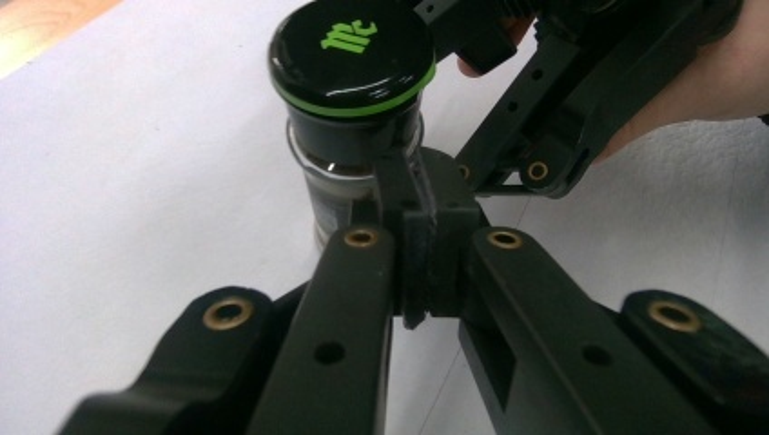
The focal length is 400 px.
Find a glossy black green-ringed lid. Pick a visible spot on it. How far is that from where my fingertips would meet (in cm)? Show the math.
Where the fingertips would meet: at (402, 200), depth: about 10.8 cm
Glossy black green-ringed lid: at (350, 48), depth: about 9.2 cm
Ahead = object depth - fingertip depth = 9.2 - 10.8 = -1.6 cm
Right of the fingertips: about -1.3 cm
Down from the fingertips: about -3.5 cm
Total distance = sqrt(ahead^2 + right^2 + down^2) = sqrt((-1.6)^2 + (-1.3)^2 + (-3.5)^2) = 4.1 cm
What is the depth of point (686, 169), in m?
0.214
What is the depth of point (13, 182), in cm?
19.8
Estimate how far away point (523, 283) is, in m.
0.067
